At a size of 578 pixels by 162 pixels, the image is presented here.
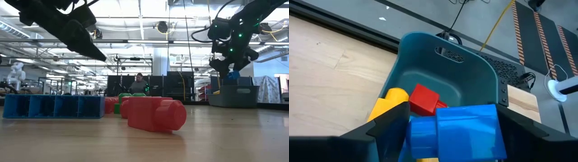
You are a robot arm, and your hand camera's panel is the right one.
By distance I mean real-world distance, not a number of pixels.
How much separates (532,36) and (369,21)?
2.297 metres

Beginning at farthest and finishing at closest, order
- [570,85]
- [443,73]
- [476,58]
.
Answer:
1. [570,85]
2. [443,73]
3. [476,58]

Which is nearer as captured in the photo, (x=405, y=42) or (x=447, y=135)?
(x=447, y=135)

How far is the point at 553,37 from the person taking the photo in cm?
246.3

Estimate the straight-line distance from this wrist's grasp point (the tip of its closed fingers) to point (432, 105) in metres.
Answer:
0.096

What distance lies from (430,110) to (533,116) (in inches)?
10.09

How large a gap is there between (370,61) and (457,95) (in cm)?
15.7

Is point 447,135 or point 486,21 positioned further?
point 486,21

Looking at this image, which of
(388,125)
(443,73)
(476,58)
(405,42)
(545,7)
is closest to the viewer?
(388,125)

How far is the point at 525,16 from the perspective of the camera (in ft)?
8.030

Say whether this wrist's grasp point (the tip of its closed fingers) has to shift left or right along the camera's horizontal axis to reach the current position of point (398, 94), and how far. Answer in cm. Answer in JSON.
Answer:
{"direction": "left", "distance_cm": 5.2}

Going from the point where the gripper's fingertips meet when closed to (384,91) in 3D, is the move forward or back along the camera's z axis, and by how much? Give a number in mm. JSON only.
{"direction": "forward", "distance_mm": 62}

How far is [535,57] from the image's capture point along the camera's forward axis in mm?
2018

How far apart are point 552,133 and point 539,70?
2290mm

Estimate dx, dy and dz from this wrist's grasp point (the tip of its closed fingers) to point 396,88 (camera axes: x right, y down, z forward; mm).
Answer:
(-55, -10, 64)

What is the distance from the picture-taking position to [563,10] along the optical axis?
120.21 inches

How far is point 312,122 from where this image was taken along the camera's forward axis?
0.575 feet

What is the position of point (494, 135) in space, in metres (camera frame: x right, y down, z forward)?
(0.033, 0.030, 0.080)

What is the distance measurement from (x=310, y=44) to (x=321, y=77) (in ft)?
0.193

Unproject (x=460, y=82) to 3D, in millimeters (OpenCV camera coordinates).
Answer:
(46, 2, 258)

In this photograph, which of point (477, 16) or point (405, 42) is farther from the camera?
point (477, 16)

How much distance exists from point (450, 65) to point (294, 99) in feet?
0.698

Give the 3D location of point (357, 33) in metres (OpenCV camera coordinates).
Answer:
(-0.122, -0.078, 0.231)

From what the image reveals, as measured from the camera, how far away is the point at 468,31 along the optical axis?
1747 mm

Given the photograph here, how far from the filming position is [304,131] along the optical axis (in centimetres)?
16.9

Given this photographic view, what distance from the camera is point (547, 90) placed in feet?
5.775

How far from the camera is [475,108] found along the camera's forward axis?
0.088 m
